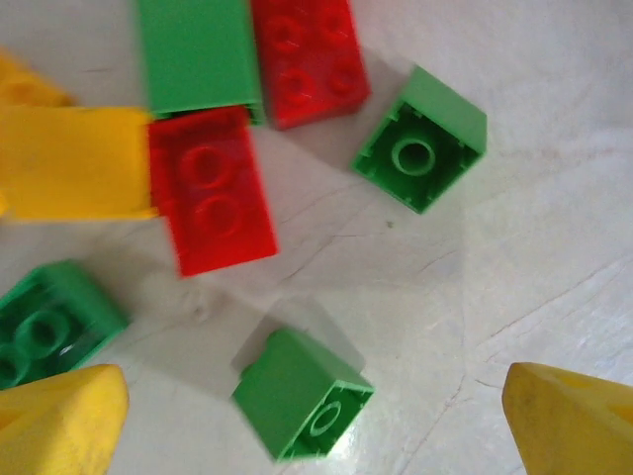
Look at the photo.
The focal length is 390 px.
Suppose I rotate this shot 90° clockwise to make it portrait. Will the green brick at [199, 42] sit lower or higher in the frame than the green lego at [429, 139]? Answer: higher
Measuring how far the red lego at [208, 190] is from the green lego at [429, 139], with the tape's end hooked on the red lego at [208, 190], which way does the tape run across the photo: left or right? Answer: right
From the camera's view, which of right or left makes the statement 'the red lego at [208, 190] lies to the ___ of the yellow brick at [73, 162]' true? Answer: right
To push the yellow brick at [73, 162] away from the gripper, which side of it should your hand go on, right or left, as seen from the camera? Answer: right
